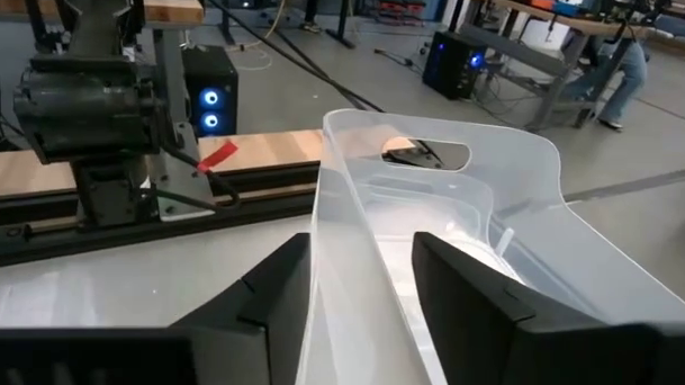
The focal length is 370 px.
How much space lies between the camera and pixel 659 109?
376.1cm

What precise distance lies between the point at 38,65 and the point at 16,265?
164 millimetres

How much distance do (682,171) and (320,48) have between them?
3.140 m

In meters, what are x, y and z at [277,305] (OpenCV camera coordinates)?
(-0.011, 0.020, 0.064)

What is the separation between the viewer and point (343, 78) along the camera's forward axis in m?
3.078

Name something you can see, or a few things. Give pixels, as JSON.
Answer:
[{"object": "clear plastic container", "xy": [451, 226]}]

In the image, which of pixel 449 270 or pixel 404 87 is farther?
pixel 404 87

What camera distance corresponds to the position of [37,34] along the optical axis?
94.7cm

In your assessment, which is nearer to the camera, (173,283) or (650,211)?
(173,283)

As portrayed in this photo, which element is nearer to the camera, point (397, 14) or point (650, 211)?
point (650, 211)

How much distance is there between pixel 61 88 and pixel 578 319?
298 mm

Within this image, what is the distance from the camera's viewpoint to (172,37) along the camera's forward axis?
1199mm

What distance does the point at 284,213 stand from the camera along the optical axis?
384 millimetres

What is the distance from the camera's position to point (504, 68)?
3227 mm

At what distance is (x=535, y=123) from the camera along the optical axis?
2814mm

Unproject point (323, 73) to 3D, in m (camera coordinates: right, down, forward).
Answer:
(-0.163, -1.004, 3.094)

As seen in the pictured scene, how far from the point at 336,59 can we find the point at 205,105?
6.769 ft

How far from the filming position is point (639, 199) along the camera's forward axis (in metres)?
2.192
